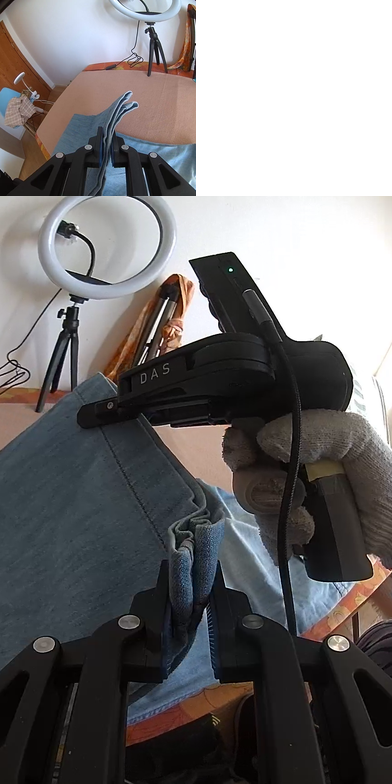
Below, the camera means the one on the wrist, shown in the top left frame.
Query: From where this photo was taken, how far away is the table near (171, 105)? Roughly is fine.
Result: Approx. 22 cm.
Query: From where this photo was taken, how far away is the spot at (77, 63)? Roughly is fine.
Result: Approx. 75 cm.
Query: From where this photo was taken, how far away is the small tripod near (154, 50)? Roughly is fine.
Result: Approx. 29 cm.
